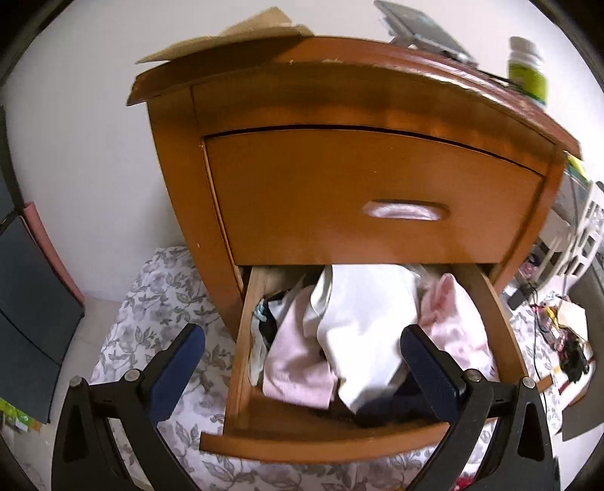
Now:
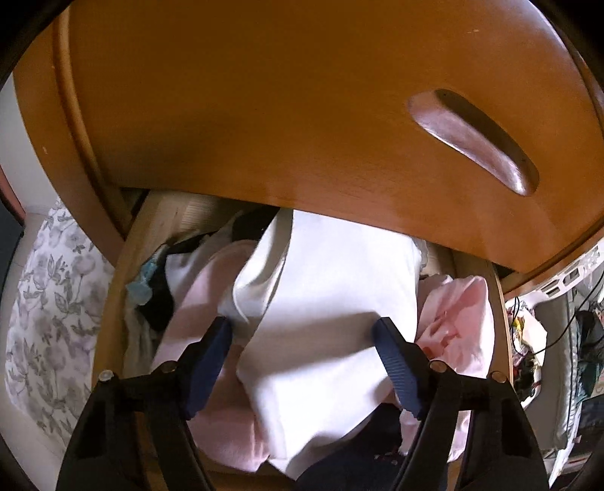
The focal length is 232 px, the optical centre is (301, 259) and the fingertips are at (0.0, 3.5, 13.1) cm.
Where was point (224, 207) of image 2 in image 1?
[291, 275]
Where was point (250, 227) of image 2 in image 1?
[311, 279]
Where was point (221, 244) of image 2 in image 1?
[297, 290]
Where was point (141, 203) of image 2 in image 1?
[247, 277]
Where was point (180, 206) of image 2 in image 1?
[266, 278]
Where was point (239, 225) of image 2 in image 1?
[305, 280]
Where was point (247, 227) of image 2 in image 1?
[310, 280]
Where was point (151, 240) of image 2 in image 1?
[257, 297]
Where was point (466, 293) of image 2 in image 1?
[443, 287]
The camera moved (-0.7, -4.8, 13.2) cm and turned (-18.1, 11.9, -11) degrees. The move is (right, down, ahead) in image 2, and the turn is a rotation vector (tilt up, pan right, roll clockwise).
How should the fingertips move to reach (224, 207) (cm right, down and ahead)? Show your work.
Same point in image 1: (291, 275)
Lens distortion: too large to triangulate
Depth by eye: about 22.1 cm
Right of the camera: about -7.8 cm
Down from the camera: about -5.3 cm
Offset = (right, down, depth) - fingertips = (-7.8, -5.3, 22.1) - (0.0, 3.5, 13.1) = (-7.8, -8.8, 9.0) cm
Between the fingers? no
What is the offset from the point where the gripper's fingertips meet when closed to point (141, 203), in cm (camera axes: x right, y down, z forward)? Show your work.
Same point in image 1: (247, 277)
Lens distortion: too large to triangulate
Depth by eye: about 13.7 cm
Right of the camera: about -11.7 cm
Down from the camera: about -4.1 cm
Offset = (right, down, depth) - fingertips = (-11.7, -4.1, 13.7) - (0.0, 3.5, 13.1) = (-11.7, -7.6, 0.6) cm
Between the fingers? no
